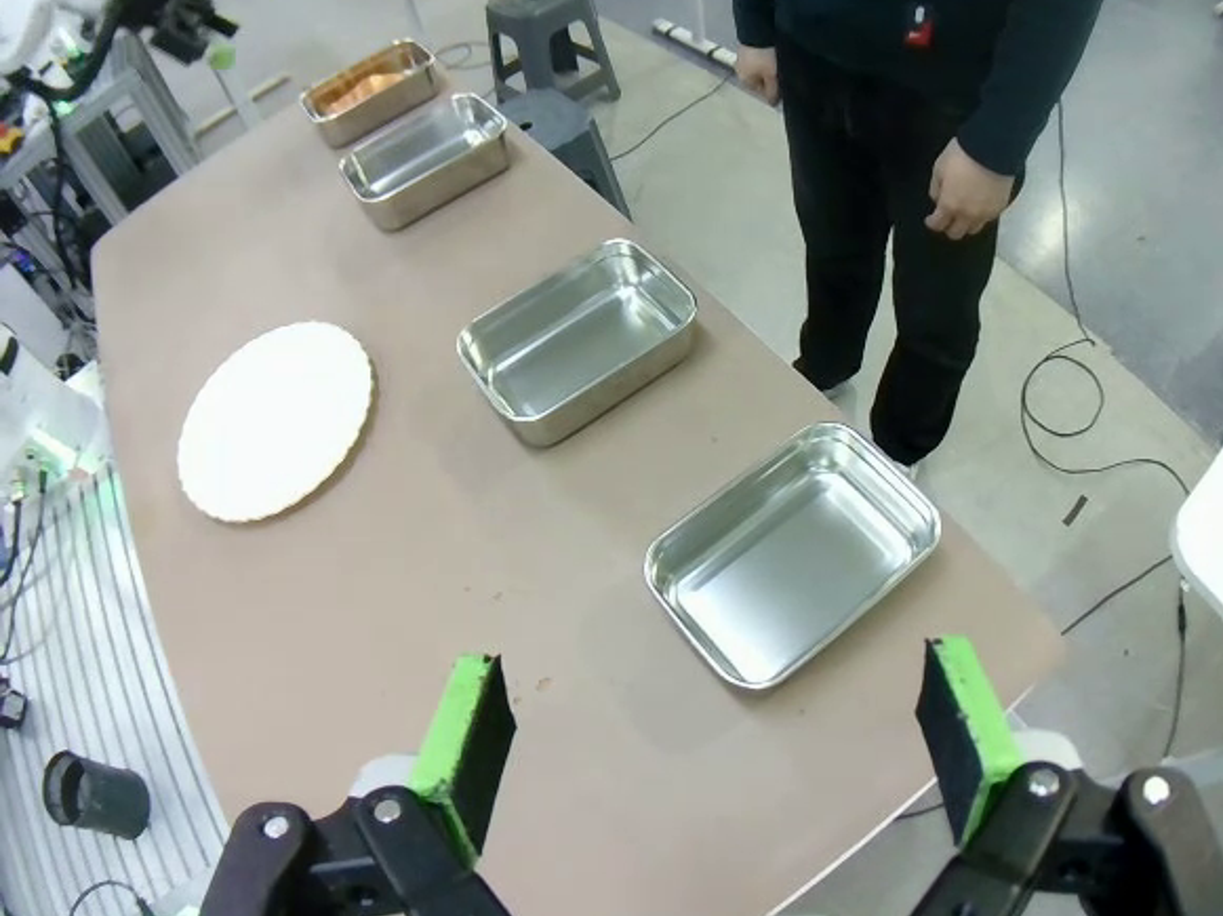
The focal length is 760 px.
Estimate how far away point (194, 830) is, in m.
0.613
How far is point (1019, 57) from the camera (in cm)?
63.6
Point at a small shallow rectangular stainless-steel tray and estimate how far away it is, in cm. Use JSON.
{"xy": [586, 335], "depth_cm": 67.5}
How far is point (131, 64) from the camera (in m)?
1.497
